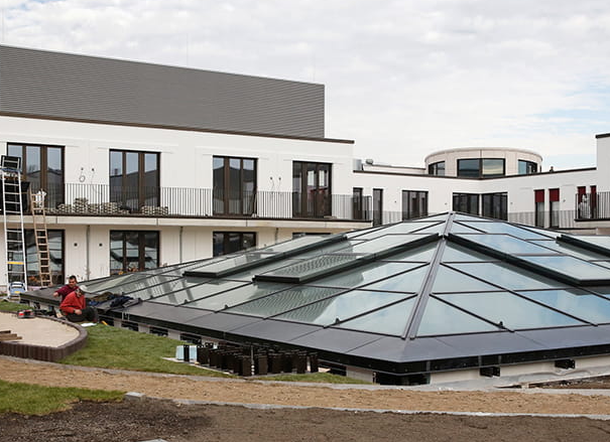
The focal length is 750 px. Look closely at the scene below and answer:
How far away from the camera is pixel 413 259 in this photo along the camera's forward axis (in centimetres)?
1269

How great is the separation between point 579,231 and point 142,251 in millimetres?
20926

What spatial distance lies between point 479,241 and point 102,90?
29.5 metres

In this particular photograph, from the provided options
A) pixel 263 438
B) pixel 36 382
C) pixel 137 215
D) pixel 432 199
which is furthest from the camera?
pixel 432 199

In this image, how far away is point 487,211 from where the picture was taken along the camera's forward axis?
4513cm

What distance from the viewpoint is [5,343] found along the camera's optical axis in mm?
10730

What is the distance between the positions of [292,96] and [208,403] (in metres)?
38.6

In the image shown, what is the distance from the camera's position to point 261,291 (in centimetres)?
1309

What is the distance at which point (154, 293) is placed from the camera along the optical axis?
606 inches

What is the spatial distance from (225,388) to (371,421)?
2334 millimetres

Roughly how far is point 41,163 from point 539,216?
2610 cm

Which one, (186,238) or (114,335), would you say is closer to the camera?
(114,335)

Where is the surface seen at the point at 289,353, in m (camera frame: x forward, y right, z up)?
(9.47, -0.19, -1.68)

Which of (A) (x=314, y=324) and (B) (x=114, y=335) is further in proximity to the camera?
(B) (x=114, y=335)

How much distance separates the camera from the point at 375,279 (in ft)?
39.3

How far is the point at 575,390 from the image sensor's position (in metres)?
8.40

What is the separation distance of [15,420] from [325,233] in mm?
28607

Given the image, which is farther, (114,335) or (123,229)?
(123,229)

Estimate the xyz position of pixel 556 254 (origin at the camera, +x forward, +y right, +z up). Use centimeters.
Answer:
(1386, 464, -61)

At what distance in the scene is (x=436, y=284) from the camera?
439 inches

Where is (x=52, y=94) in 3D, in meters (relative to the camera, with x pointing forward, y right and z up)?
(36.99, -12.45, 6.28)

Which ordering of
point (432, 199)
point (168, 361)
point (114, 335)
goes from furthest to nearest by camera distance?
point (432, 199), point (114, 335), point (168, 361)

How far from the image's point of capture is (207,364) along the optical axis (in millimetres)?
10062
